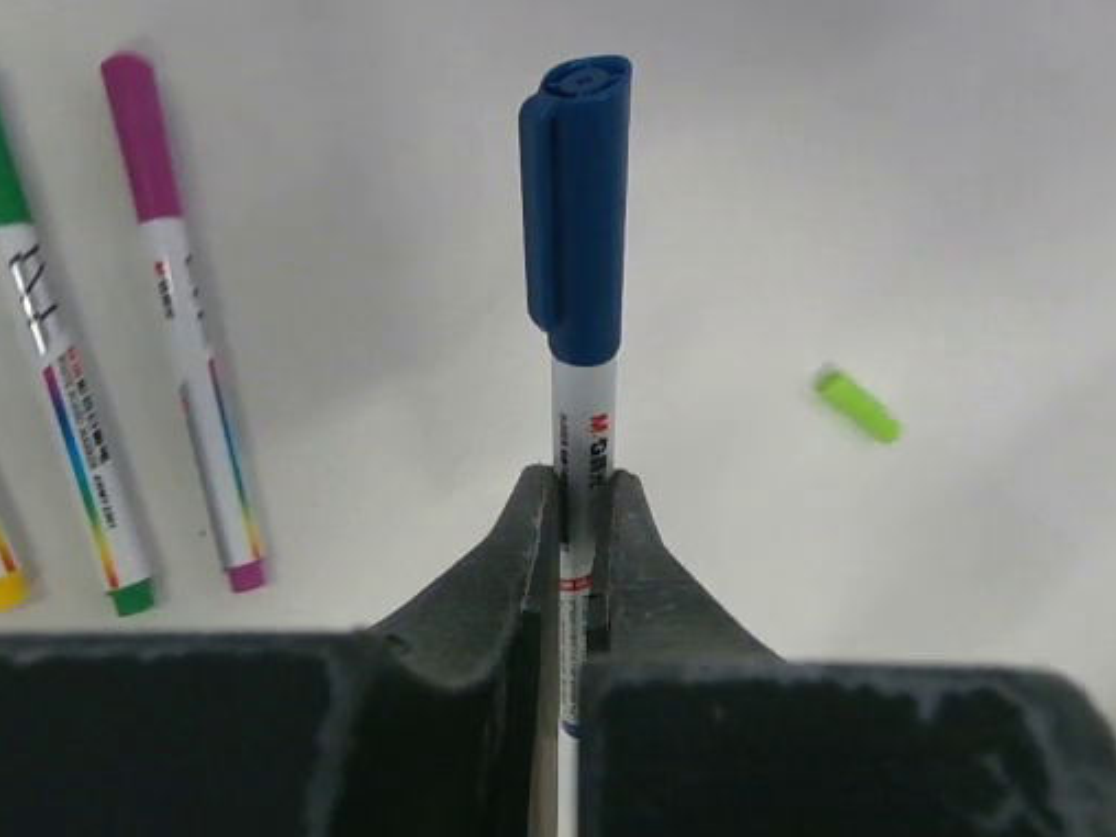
### If someone wrongly assumed the purple cap located at (128, 75) and the blue cap located at (576, 115) were equally far from the camera, would they overestimate or underestimate how big the blue cap located at (576, 115) is compared with the purple cap located at (128, 75)?
overestimate

### Hit the purple cap located at (128, 75) sideways toward the farthest side edge of the frame. Which way is that, left or right?
right

### Working right-to-left across the frame, which of the purple cap located at (128, 75) and the blue cap located at (576, 115) gets handled last, the purple cap located at (128, 75) or the blue cap located at (576, 115)?
the purple cap

